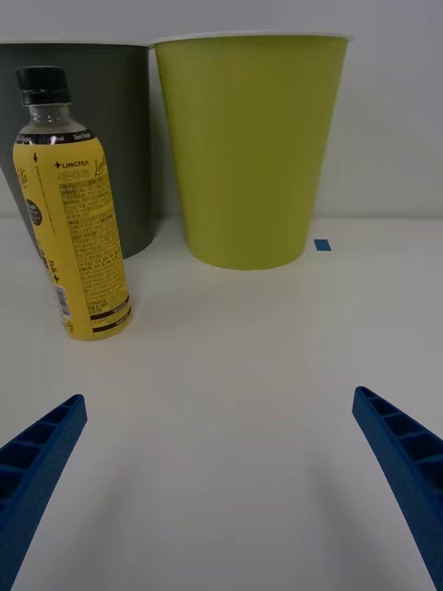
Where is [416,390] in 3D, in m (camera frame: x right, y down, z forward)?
(0.147, 0.070, 0.268)

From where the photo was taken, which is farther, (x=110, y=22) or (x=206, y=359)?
(x=110, y=22)

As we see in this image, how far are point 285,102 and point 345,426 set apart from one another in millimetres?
279

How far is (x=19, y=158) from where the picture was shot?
0.241 m

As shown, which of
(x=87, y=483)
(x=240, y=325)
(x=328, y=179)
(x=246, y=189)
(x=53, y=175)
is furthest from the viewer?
(x=328, y=179)

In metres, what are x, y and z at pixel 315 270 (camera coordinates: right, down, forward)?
(0.113, -0.031, 0.431)

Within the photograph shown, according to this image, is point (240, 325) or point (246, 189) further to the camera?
point (246, 189)

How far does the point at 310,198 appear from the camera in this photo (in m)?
0.419

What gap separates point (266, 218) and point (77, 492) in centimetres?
30.5

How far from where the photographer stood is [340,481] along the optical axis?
0.688 ft

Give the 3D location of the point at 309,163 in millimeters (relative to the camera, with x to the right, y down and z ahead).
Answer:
(95, -141, 384)

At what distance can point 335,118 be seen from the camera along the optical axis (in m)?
0.501

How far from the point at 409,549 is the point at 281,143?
0.327m

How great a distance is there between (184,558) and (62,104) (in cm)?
27.9

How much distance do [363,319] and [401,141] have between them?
0.320 meters

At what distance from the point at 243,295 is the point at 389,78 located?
0.357 metres

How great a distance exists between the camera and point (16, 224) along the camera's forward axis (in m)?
0.575

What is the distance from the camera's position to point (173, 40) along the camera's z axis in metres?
0.316

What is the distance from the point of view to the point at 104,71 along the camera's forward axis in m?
0.336

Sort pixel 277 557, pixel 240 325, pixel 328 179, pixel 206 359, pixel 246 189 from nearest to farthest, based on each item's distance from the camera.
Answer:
pixel 277 557 < pixel 206 359 < pixel 240 325 < pixel 246 189 < pixel 328 179

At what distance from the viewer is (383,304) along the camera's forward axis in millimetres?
367

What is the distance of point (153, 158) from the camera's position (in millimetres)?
527
